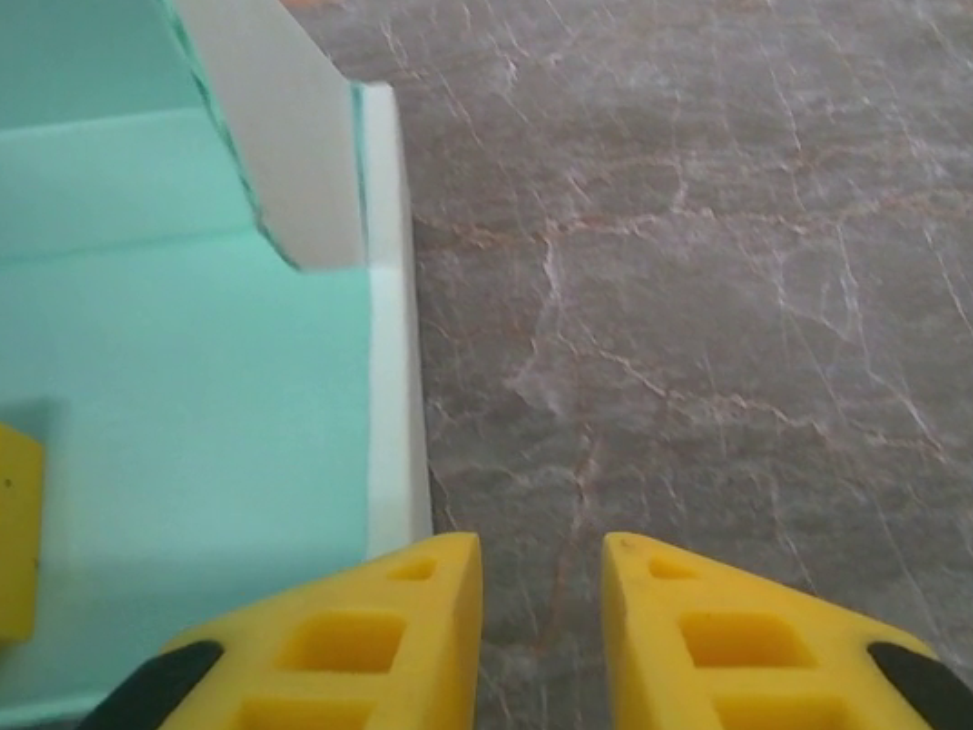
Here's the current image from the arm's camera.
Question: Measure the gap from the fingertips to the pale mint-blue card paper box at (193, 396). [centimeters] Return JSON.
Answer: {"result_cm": 9.8}

